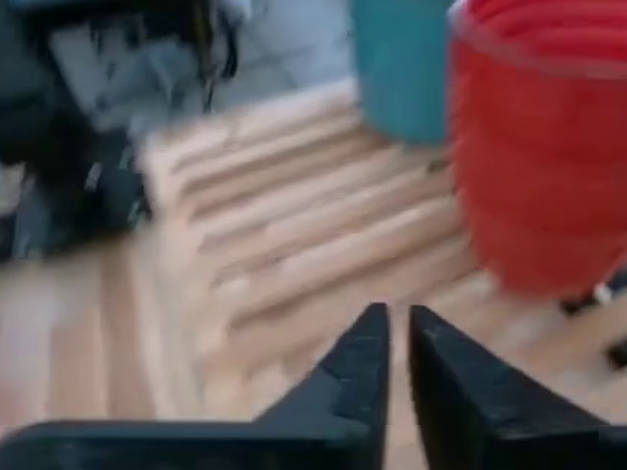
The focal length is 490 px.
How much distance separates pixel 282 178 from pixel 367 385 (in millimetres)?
220

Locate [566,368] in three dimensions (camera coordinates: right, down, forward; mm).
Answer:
(93, 49, 171)

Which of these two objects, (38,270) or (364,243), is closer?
(364,243)

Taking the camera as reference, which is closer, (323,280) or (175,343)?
(323,280)

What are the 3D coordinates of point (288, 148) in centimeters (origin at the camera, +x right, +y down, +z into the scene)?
(-1.5, -5.2, 30.1)

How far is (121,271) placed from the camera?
0.50 meters

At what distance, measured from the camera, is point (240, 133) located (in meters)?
0.32

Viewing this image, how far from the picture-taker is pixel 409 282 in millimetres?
213

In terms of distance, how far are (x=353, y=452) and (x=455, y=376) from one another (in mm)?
38

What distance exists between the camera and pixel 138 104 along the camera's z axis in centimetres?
229.5

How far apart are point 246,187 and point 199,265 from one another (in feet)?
0.20

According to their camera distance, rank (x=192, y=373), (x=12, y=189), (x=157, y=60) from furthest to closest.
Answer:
1. (x=157, y=60)
2. (x=12, y=189)
3. (x=192, y=373)

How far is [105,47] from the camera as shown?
2842 millimetres

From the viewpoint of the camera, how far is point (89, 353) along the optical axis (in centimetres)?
42.9

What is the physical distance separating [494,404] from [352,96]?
12.08 inches

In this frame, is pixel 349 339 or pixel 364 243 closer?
pixel 349 339

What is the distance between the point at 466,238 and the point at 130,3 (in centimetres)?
82.2

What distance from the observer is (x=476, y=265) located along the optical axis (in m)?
0.21

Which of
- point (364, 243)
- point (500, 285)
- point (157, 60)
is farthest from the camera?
point (157, 60)

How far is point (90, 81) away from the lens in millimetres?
2542

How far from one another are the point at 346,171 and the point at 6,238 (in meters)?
0.43

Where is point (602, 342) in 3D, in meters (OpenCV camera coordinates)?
(0.111, 0.041, 0.177)

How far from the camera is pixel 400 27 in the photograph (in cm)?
23.8
